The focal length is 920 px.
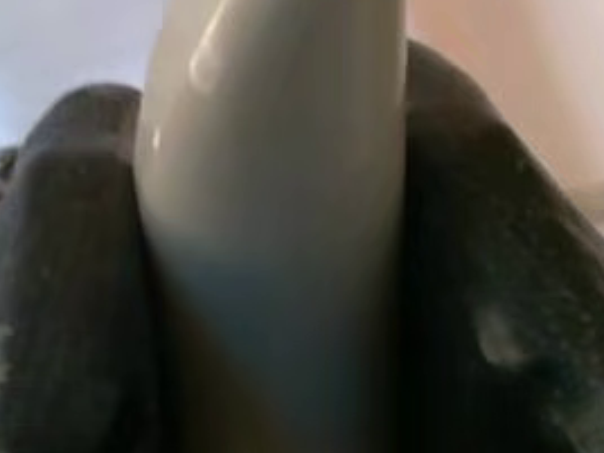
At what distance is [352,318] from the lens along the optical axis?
0.068m

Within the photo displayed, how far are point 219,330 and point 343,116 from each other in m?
0.019

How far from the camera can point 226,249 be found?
66 mm

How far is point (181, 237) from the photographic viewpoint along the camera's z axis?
0.067 m

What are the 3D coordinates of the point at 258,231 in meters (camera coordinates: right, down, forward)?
(-0.003, 0.000, 0.065)

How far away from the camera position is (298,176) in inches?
2.48

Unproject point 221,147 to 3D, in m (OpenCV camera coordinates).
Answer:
(-0.006, -0.006, 0.064)

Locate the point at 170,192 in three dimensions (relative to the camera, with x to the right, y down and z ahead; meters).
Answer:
(-0.010, -0.003, 0.067)

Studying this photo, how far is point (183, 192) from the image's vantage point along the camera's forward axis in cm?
6.6

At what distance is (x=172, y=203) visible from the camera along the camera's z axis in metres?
0.067

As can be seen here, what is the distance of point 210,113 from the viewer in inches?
2.50

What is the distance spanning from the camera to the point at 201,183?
6.5 centimetres

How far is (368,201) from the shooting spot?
2.54 inches
